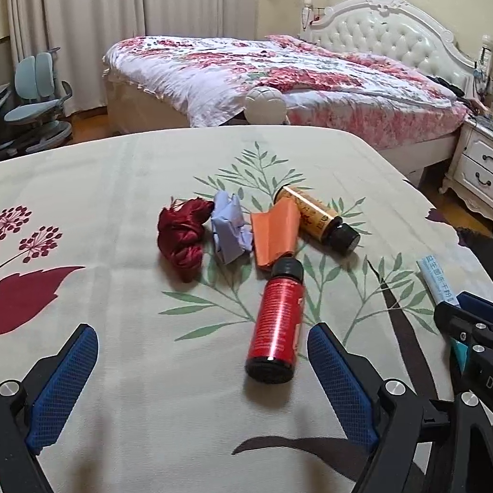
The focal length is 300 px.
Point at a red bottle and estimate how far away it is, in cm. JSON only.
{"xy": [270, 362], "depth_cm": 11.8}
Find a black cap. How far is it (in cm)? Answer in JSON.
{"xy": [286, 267], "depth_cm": 15.9}
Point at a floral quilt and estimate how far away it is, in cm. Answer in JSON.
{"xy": [373, 97], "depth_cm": 75.2}
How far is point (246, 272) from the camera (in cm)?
18.5
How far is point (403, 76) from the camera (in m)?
1.22
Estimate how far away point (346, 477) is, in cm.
9.1
